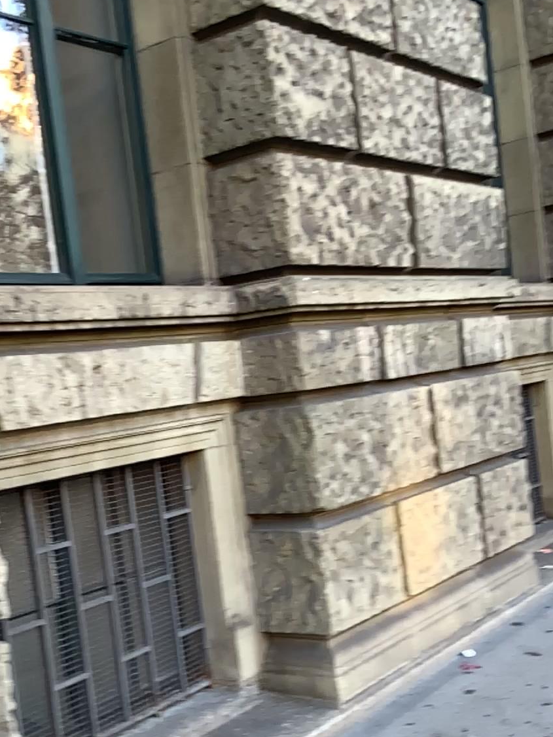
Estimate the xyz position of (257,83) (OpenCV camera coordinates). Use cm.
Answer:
(-8, -116, 434)

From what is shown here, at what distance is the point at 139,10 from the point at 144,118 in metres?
0.44

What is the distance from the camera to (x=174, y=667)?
13.7ft

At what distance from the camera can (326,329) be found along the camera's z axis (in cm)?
452

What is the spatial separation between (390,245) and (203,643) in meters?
2.01

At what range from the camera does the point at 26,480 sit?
135 inches

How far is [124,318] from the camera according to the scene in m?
3.78

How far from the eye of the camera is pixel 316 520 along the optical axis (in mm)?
4376

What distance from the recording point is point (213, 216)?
14.3 ft

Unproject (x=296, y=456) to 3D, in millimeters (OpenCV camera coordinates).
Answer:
(84, 365, 4316)

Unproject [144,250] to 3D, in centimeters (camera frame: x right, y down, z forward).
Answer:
(-57, -51, 450)

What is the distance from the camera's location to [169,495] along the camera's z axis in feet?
13.8

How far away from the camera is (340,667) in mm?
4355

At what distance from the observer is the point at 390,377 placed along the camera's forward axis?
4.79 metres

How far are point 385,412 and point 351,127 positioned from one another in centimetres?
128
